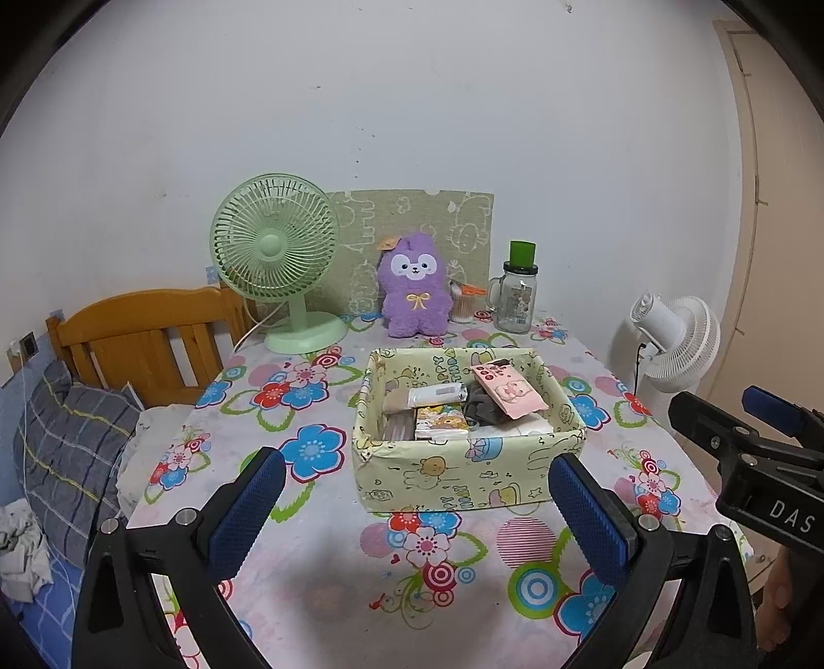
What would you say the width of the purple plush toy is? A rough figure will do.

13 cm

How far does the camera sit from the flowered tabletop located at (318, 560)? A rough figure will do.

23 cm

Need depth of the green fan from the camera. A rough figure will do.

43 cm

